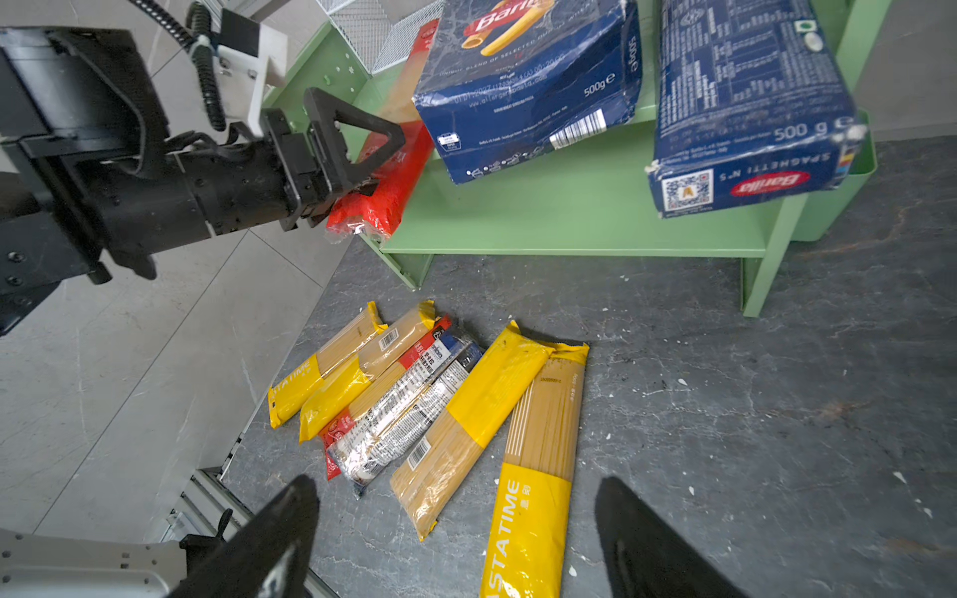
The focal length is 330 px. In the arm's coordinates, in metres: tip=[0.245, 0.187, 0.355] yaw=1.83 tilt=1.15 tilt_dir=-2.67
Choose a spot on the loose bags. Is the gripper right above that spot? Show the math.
Loose bags: pixel (466, 404)
Going straight down, the gripper lands at: (595, 541)
Gap right in the image ≈ -0.129 m
Gap up in the image ≈ 0.146 m
Image right, in the arm's axes = (cos(yaw), sin(yaw)) = (cos(1.83), sin(1.83)) = (-0.256, 0.967)
Image up, in the arm's axes = (-sin(yaw), cos(yaw)) = (-0.967, -0.256)
Move = gap right × image right + gap up × image up = -0.129 × (-0.256, 0.967) + 0.146 × (-0.967, -0.256) = (-0.108, -0.162) m
New position = tip + move = (0.245, 0.187) + (-0.108, -0.162) = (0.137, 0.025) m
Distance to move = √((-0.108)² + (-0.162)²) = 0.195 m
Lined up (within 0.02 m)? 0.195 ≥ 0.02, so no
